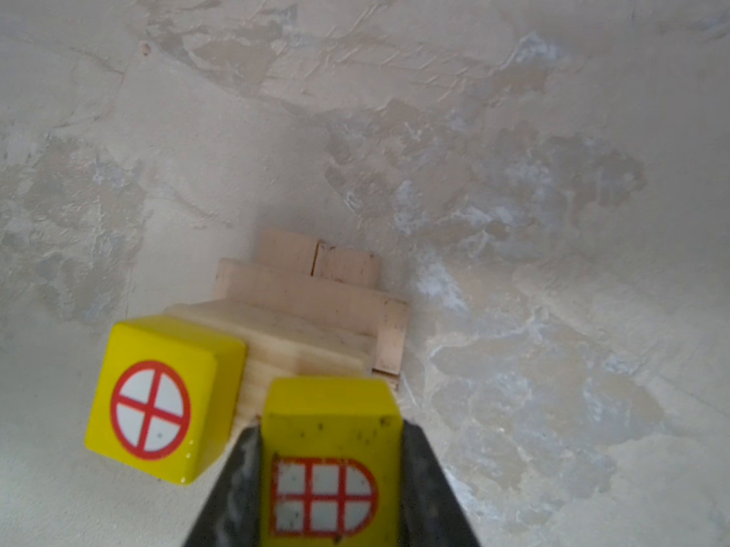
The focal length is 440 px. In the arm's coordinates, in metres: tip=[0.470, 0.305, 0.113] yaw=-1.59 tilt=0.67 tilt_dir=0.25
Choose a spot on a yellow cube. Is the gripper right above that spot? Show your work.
Yellow cube: pixel (158, 399)
Going straight down, the gripper lands at: (323, 460)
Error right in the image ≈ -0.039 m
Error up in the image ≈ 0.010 m
Image right, in the arm's axes = (cos(yaw), sin(yaw)) = (cos(-1.59), sin(-1.59)) = (-0.019, -1.000)
Image up, in the arm's axes = (-sin(yaw), cos(yaw)) = (1.000, -0.019)
Move = error right · image right + error up · image up = -0.039 · (-0.019, -1.000) + 0.010 · (1.000, -0.019) = (0.011, 0.039) m
Goal = tip + move = (0.470, 0.305) + (0.011, 0.039) = (0.481, 0.344) m
Length of the move = √(0.011² + 0.039²) = 0.041 m
Lined up (within 0.02 m)? 0.041 ≥ 0.02, so no
